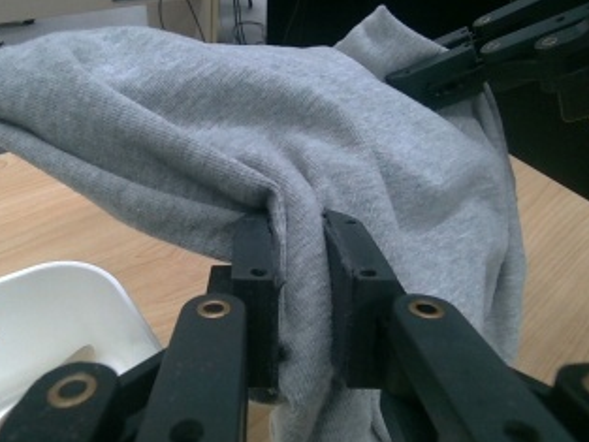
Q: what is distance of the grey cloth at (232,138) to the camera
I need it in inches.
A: About 4.7 in.
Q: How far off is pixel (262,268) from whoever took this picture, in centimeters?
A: About 8.1 cm.
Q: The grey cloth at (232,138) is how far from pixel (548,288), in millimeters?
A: About 367 mm.
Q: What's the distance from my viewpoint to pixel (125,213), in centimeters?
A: About 10.3 cm.
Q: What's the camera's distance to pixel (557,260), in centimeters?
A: About 41.0 cm.
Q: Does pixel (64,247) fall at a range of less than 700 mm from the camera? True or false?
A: True.
